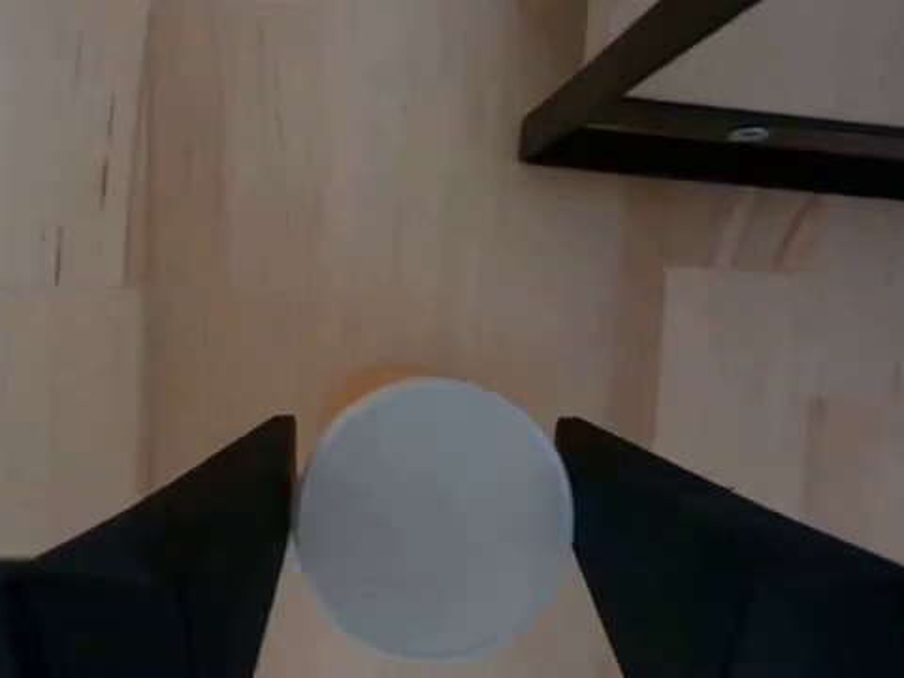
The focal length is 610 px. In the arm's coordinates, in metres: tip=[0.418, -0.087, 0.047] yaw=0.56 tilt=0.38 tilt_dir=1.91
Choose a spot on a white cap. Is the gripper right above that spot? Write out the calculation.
White cap: at (432, 518)
Spot straight below the gripper: (437, 450)
Error right in the image ~ -0.003 m
Error up in the image ~ -0.009 m
Image right, in the arm's axes = (cos(yaw), sin(yaw)) = (cos(0.56), sin(0.56)) = (0.847, 0.531)
Image up, in the arm's axes = (-sin(yaw), cos(yaw)) = (-0.531, 0.847)
Move = error right * image right + error up * image up = -0.003 * (0.847, 0.531) + (-0.009) * (-0.531, 0.847) = (0.002, -0.009) m
Target = tip + move = (0.418, -0.087) + (0.002, -0.009) = (0.420, -0.096) m
Length of the move = sqrt(0.002**2 + (-0.009)**2) = 0.009 m
Lined up (within 0.02 m)? 0.009 < 0.02, so yes
